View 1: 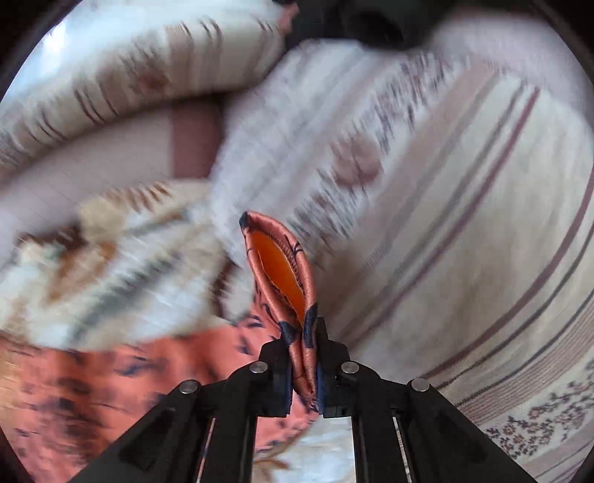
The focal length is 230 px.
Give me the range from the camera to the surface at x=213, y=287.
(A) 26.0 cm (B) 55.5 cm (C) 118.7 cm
A
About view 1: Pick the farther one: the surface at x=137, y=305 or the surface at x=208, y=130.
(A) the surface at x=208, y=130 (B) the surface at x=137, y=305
A
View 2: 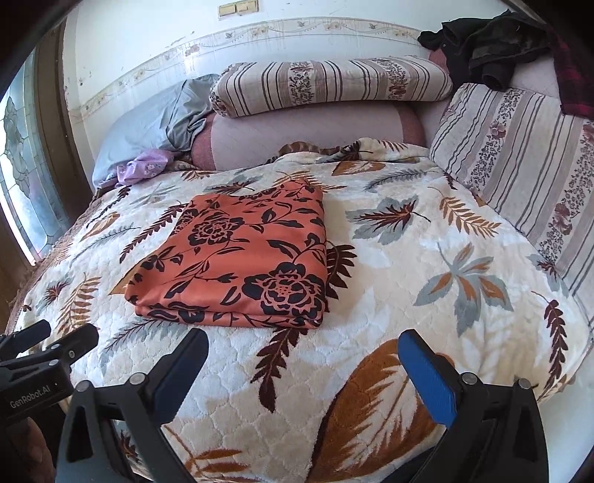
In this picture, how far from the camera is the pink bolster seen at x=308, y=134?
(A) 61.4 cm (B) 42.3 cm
A
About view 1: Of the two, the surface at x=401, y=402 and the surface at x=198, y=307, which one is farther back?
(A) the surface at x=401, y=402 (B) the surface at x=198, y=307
B
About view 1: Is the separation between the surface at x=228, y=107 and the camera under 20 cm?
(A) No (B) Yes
A
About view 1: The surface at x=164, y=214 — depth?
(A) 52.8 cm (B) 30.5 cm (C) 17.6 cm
B
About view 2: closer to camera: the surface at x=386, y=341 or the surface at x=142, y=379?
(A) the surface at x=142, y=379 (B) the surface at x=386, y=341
A
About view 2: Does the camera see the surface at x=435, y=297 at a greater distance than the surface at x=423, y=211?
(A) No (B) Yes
A
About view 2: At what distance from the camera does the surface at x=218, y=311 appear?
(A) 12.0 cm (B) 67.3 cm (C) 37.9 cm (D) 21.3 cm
D
